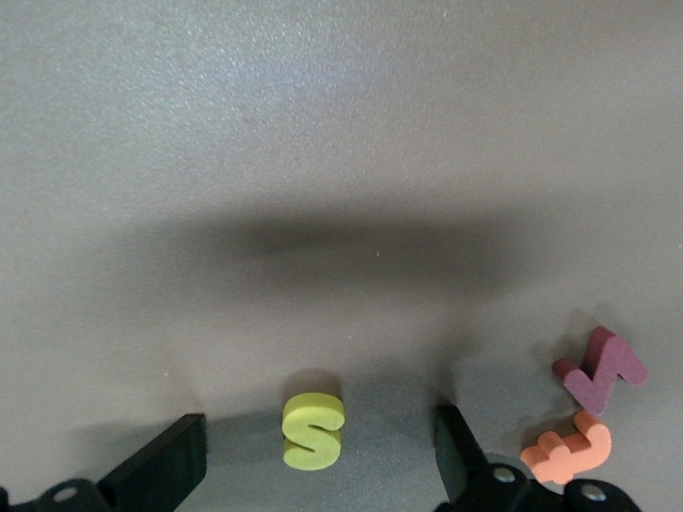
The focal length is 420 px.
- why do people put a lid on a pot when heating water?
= The lid traps heat and steam, so the water boils faster.
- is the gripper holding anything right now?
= No, the gripper is open and not holding anything.
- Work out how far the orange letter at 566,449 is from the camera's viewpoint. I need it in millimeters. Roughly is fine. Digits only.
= 145
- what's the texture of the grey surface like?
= Fine-grained and slightly speckled
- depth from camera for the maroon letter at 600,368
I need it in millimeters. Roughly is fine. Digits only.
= 139
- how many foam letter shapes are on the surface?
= There are three foam letter shapes.
